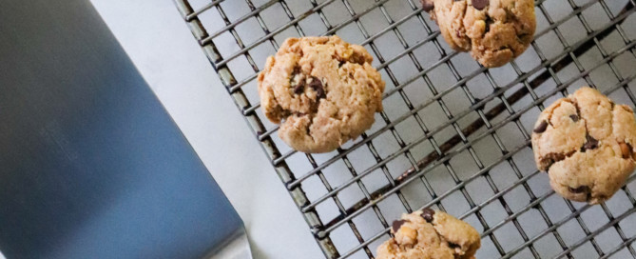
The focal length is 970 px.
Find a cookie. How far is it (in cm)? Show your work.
Position in the image: (320, 92)
Endpoints: (259, 91), (381, 93)
Apparent span = √((381 − 259)² + (93 − 91)²) = 122 px
Actual span ≈ 5.1 cm
Depth = focal length × actual span ÷ apparent span = 970 × 5.1 ÷ 122 = 40.5 cm
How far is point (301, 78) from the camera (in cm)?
40.1
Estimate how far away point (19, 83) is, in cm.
34.1
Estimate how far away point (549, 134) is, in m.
0.407
